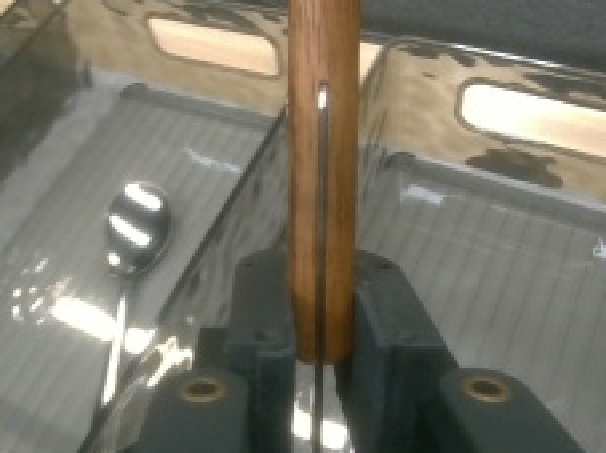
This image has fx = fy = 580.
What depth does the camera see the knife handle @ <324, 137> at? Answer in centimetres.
8.4 cm.
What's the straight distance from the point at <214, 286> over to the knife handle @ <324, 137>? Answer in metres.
0.159 m.
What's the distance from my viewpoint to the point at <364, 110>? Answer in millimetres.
274 mm.
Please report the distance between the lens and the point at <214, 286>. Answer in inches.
9.2 in.
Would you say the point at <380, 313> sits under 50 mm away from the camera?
No.
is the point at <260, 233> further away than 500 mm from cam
No.
